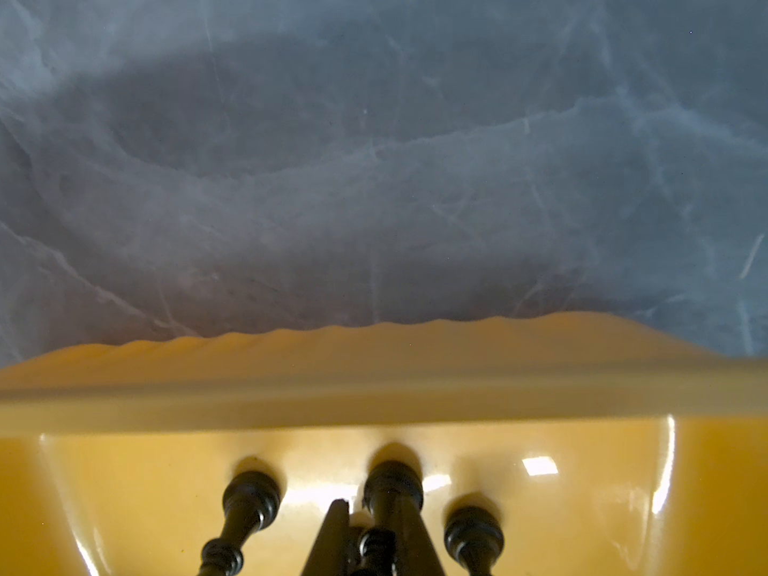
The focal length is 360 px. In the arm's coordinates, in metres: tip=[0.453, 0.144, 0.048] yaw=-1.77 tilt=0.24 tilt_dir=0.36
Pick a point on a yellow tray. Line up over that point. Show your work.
Yellow tray: at (710, 485)
Spot straight below the gripper: (368, 517)
Gap right in the image ≈ 0.096 m
Gap up in the image ≈ 0.002 m
Image right, in the arm's axes = (cos(yaw), sin(yaw)) = (cos(-1.77), sin(-1.77)) = (-0.198, -0.980)
Image up, in the arm's axes = (-sin(yaw), cos(yaw)) = (0.980, -0.198)
Move = gap right × image right + gap up × image up = 0.096 × (-0.198, -0.980) + 0.002 × (0.980, -0.198) = (-0.017, -0.094) m
Goal = tip + move = (0.453, 0.144) + (-0.017, -0.094) = (0.436, 0.050) m
Distance to move = √((-0.017)² + (-0.094)²) = 0.096 m
Lined up already (within 0.02 m)? 0.096 ≥ 0.02, so no
